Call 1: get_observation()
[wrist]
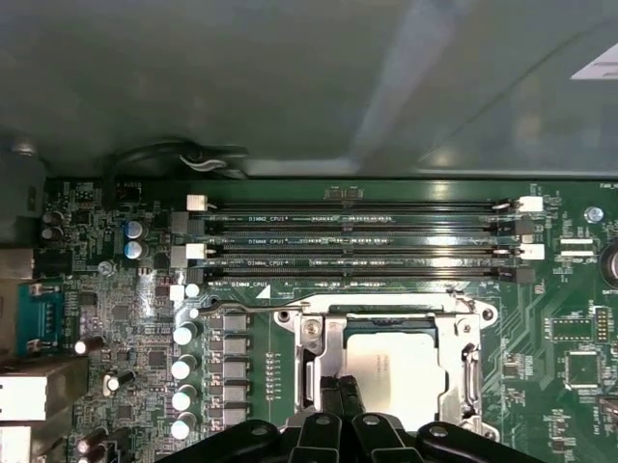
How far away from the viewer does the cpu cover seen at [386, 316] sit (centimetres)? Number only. 17.3
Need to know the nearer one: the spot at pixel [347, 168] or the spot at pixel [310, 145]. spot at pixel [310, 145]
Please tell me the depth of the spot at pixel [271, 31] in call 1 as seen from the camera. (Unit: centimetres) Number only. 7.1
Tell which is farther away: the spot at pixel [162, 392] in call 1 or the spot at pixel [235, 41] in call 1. spot at pixel [162, 392] in call 1
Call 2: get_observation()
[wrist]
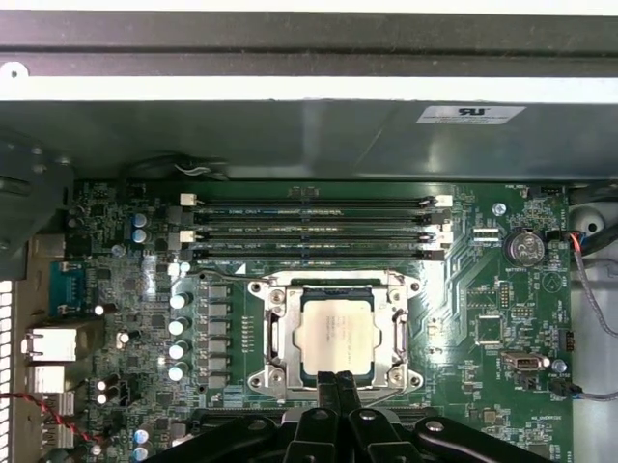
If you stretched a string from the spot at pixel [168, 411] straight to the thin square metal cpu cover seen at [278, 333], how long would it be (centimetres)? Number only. 8.1
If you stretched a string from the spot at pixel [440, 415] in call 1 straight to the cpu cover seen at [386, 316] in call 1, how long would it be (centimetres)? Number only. 4.9
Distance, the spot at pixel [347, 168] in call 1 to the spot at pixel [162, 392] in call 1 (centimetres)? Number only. 13.2
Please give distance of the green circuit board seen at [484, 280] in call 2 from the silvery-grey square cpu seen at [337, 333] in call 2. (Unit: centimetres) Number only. 9.4
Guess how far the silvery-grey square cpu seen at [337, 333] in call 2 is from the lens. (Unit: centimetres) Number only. 21.8
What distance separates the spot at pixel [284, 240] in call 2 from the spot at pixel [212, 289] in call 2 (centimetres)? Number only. 5.0
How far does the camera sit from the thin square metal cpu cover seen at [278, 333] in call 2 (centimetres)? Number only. 21.9
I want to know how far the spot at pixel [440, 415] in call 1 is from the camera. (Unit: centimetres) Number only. 16.7
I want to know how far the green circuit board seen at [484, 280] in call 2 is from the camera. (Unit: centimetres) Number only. 22.9
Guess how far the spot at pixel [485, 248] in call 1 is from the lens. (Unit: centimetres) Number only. 17.4
